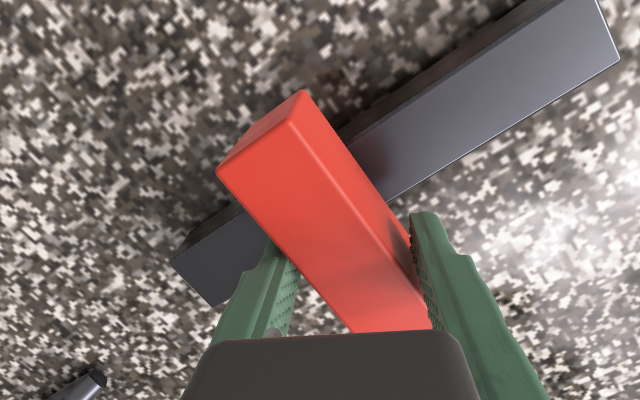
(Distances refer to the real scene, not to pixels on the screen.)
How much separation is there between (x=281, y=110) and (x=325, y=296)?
6.7 cm

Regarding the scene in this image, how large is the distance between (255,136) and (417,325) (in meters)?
0.087

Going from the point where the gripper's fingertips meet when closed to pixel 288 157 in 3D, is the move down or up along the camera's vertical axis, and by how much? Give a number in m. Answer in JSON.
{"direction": "up", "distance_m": 0.028}

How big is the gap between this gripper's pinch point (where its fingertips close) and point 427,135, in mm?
54

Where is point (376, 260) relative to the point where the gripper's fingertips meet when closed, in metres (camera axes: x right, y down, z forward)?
(0.004, 0.005, -0.033)

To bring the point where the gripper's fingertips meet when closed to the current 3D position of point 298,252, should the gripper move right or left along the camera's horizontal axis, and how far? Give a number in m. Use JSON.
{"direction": "left", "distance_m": 0.022}

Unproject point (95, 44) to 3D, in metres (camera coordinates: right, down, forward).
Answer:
(-0.110, -0.076, 0.199)

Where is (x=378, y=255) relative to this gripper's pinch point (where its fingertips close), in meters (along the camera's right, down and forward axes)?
(0.005, 0.003, -0.033)

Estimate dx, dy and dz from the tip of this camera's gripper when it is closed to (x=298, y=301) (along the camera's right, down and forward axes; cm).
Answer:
(-2.8, 4.9, 8.9)

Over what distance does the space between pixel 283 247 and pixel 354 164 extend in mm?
54

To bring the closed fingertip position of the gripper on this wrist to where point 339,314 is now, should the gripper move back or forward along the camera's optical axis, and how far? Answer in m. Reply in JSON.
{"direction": "back", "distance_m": 0.023}

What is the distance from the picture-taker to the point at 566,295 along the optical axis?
0.246 metres

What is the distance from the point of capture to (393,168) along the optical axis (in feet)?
0.599

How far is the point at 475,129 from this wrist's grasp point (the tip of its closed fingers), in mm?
69

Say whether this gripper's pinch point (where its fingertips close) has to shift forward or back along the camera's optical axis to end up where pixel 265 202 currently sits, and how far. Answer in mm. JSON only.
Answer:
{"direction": "back", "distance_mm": 40}

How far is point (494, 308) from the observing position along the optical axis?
0.325 ft

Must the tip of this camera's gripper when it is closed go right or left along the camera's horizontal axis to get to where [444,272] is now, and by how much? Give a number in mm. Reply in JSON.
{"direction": "right", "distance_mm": 21}

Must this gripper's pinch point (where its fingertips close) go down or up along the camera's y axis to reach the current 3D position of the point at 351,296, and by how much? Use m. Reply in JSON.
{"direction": "down", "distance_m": 0.019}

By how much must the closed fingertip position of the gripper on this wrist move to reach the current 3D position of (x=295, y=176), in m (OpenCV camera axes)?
(-0.022, -0.022, -0.043)

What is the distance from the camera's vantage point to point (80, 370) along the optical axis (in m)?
0.288
